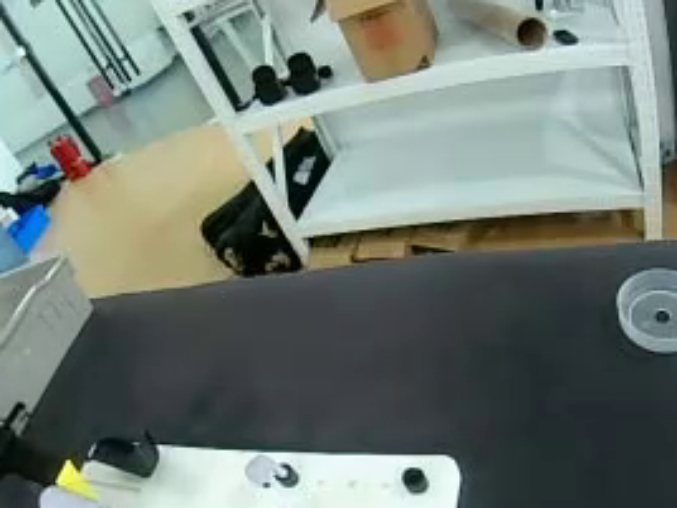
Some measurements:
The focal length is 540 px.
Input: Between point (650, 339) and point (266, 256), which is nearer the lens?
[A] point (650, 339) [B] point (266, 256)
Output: [A] point (650, 339)
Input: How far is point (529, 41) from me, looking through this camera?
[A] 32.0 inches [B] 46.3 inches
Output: [B] 46.3 inches
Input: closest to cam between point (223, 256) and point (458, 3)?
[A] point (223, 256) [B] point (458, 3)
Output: [B] point (458, 3)
